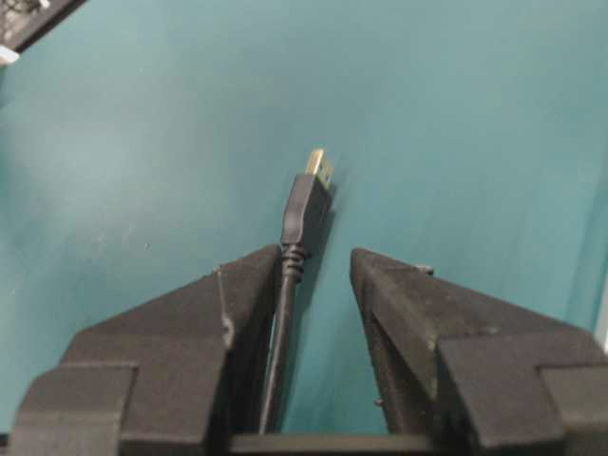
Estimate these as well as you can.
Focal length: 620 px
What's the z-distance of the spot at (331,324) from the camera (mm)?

I'd say 197 millimeters.

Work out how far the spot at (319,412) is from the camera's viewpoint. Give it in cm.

About 18.3 centimeters from the camera.

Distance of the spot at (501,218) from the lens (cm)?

Approximately 22.8 centimeters.

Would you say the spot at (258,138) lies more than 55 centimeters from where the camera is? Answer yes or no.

no

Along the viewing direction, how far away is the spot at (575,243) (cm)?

Close to 22.7 centimeters.

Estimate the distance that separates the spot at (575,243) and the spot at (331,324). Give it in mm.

They're about 99 millimeters apart.

